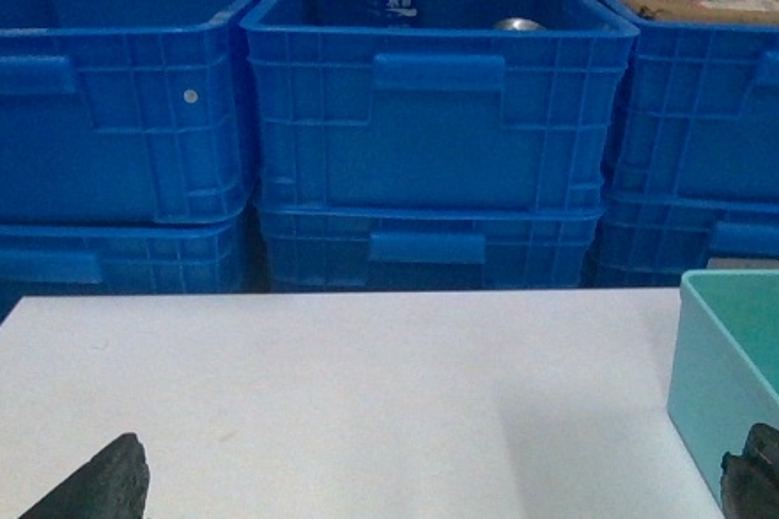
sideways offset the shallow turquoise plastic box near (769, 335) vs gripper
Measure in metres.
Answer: Right by 0.243 metres.
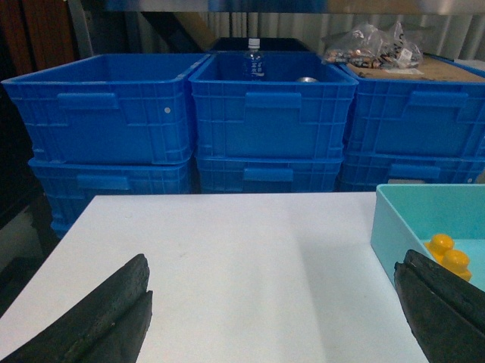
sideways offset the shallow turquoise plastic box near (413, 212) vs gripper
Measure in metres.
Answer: Right by 0.241 metres.
